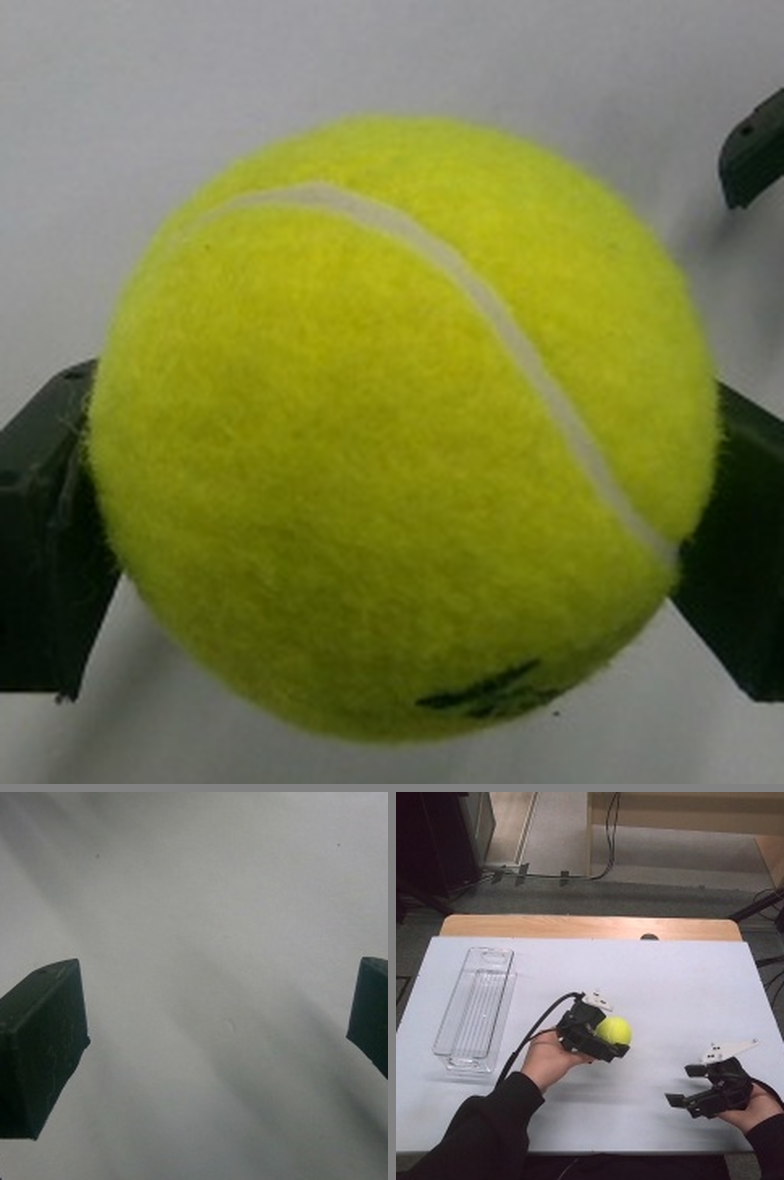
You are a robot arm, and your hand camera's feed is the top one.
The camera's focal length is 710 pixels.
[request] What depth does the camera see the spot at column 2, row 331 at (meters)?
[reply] The depth is 0.149 m.
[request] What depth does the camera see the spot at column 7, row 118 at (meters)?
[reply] The depth is 0.170 m.
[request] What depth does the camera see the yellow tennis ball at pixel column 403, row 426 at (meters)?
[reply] The depth is 0.046 m.
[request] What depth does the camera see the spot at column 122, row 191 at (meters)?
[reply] The depth is 0.173 m.
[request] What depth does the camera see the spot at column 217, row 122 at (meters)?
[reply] The depth is 0.190 m.
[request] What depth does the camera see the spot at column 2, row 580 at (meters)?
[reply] The depth is 0.067 m.
